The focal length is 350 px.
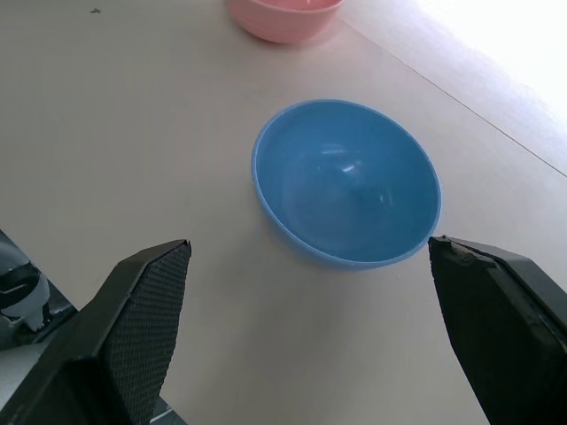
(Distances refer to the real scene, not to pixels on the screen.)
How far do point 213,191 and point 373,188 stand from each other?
0.399 ft

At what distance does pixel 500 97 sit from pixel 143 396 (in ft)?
1.578

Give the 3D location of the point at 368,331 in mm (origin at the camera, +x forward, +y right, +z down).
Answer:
(232, 59, 79)

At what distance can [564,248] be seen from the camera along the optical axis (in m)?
0.314

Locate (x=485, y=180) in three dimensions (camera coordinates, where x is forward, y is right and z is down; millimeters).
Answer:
(336, 200, -31)

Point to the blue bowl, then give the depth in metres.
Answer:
[346,182], 0.274 metres

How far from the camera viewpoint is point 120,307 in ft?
0.209

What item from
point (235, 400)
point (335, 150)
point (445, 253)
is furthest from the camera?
point (335, 150)

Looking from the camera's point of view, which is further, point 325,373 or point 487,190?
point 487,190

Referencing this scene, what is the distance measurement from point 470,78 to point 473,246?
41.6cm

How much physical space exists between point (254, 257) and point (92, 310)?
0.593 ft

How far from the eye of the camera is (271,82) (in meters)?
0.330

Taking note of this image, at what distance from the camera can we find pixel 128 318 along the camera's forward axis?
6.4cm

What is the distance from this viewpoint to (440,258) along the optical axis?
9.3 cm

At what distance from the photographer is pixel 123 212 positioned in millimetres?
244

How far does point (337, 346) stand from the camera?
0.735 feet

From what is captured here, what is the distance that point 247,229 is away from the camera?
0.830 ft

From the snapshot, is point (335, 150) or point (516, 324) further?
point (335, 150)
